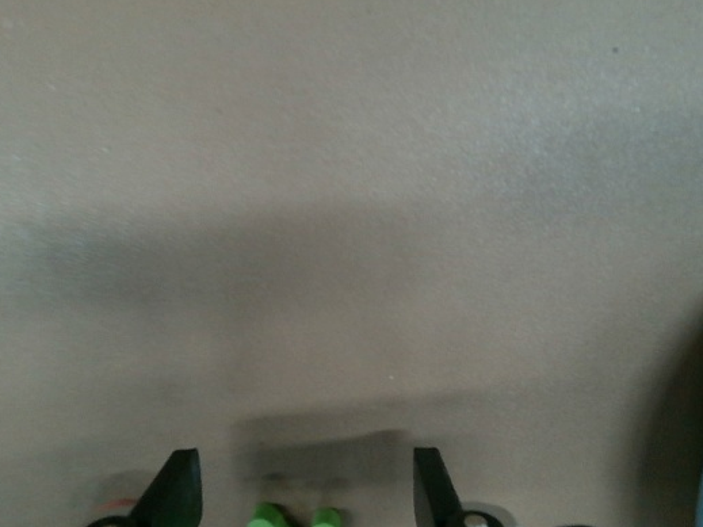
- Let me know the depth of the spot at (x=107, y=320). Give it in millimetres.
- Looks like 164 mm.
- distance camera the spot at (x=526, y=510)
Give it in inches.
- Roughly 6.7 in.
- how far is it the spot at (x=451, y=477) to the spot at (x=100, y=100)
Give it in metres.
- Around 0.161 m.
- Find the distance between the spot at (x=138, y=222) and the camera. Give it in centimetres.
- 16.0 cm from the camera.
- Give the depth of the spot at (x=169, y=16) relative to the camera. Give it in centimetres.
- Around 15.4 cm.
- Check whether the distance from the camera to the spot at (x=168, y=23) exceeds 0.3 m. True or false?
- false
